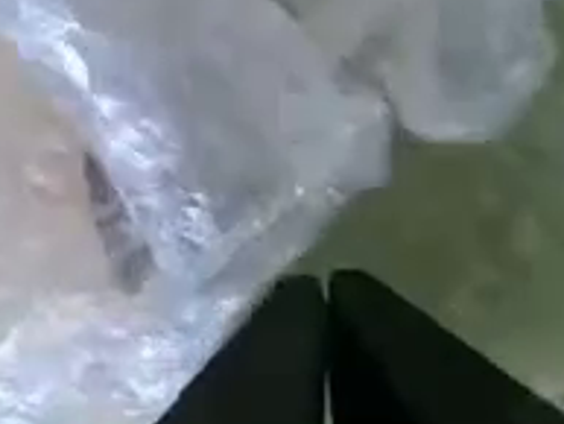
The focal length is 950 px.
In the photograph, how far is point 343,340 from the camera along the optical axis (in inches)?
3.57

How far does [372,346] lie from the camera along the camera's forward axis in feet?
0.279

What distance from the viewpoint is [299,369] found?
79 millimetres

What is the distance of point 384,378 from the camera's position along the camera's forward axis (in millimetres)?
81

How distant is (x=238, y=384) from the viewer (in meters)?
0.075
